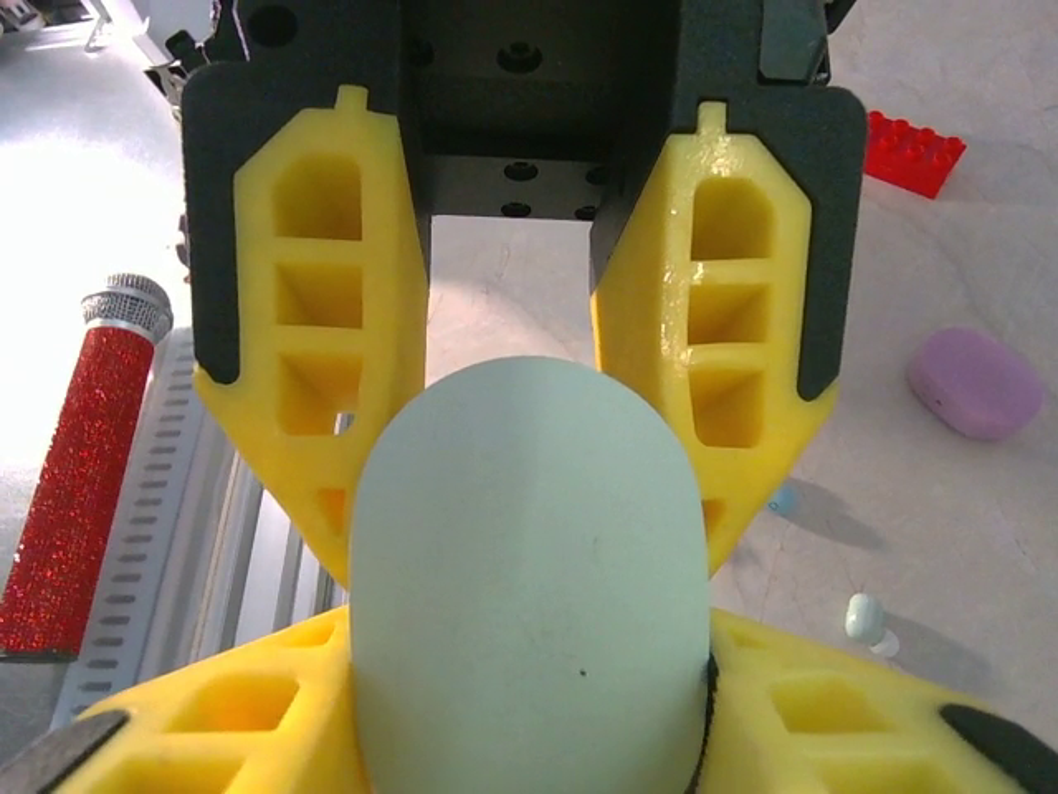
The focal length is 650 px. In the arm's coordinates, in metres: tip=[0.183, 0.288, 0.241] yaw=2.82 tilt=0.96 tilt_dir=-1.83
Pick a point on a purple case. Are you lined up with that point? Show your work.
Purple case: at (976, 381)
Spot straight below the gripper: (531, 644)
Gap right in the image ≈ 0.206 m
Gap up in the image ≈ 0.144 m
Image right, in the arm's axes = (cos(yaw), sin(yaw)) = (cos(2.82), sin(2.82)) = (-0.949, 0.316)
Image up, in the arm's axes = (-sin(yaw), cos(yaw)) = (-0.316, -0.949)
Move = gap right × image right + gap up × image up = 0.206 × (-0.949, 0.316) + 0.144 × (-0.316, -0.949) = (-0.241, -0.072) m
New position = tip + move = (0.183, 0.288) + (-0.241, -0.072) = (-0.058, 0.216) m
Length of the move = √((-0.241)² + (-0.072)²) = 0.252 m
Lined up (within 0.02 m)? 0.252 ≥ 0.02, so no
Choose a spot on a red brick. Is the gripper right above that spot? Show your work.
Red brick: at (906, 153)
Spot straight below the gripper: (531, 644)
Gap right in the image ≈ 0.218 m
Gap up in the image ≈ 0.307 m
Image right, in the arm's axes = (cos(yaw), sin(yaw)) = (cos(2.82), sin(2.82)) = (-0.949, 0.316)
Image up, in the arm's axes = (-sin(yaw), cos(yaw)) = (-0.316, -0.949)
Move = gap right × image right + gap up × image up = 0.218 × (-0.949, 0.316) + 0.307 × (-0.316, -0.949) = (-0.304, -0.222) m
New position = tip + move = (0.183, 0.288) + (-0.304, -0.222) = (-0.121, 0.066) m
Length of the move = √((-0.304)² + (-0.222)²) = 0.376 m
Lined up (within 0.02 m)? 0.376 ≥ 0.02, so no
